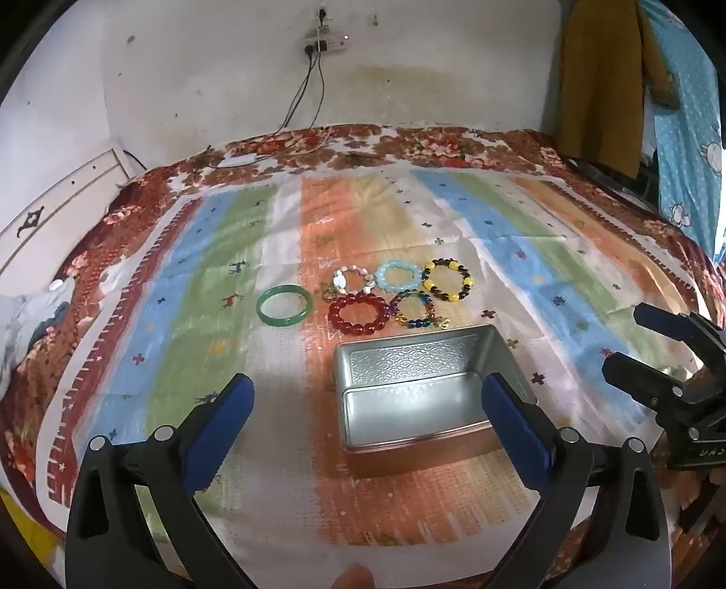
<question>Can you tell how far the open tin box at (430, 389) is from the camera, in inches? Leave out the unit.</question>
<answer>9.9</answer>
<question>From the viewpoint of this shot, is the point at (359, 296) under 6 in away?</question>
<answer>no</answer>
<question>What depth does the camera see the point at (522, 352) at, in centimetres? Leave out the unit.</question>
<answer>27.3</answer>
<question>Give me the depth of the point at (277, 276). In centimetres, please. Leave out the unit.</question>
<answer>38.9</answer>
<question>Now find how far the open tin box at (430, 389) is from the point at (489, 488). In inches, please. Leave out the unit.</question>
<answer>4.4</answer>
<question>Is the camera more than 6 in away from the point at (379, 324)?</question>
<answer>yes</answer>
